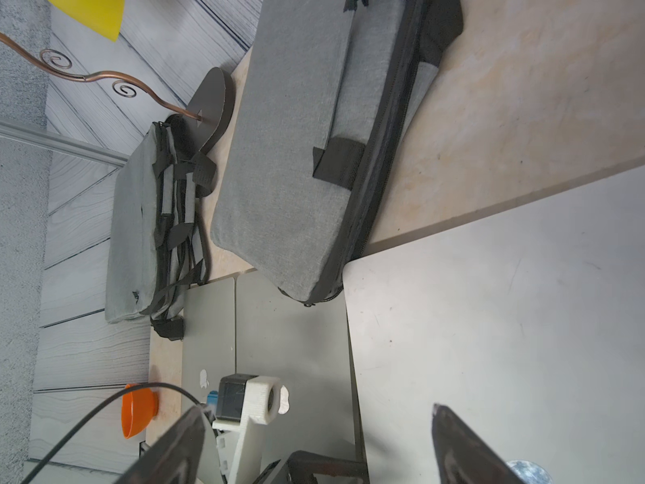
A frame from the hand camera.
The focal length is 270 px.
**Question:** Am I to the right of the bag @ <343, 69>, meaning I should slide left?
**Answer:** No.

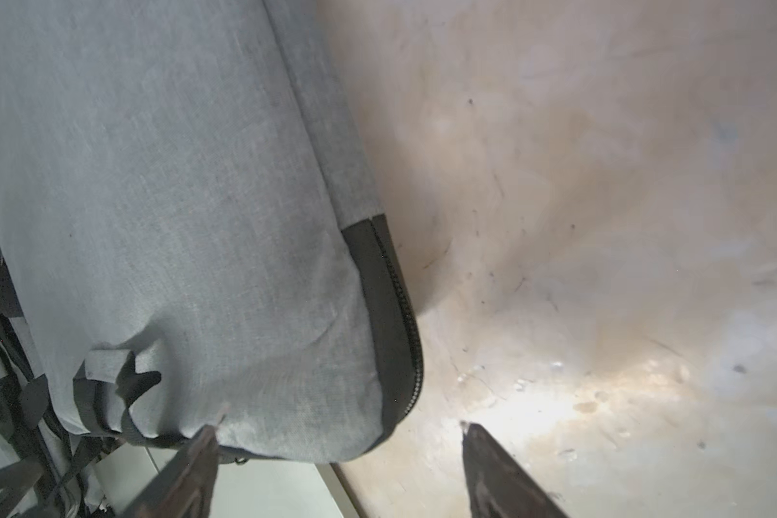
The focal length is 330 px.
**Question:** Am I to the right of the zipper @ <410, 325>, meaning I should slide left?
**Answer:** No.

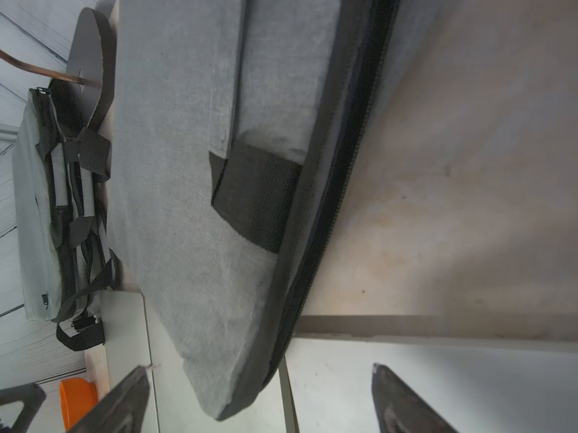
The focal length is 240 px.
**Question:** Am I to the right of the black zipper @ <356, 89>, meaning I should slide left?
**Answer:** No.

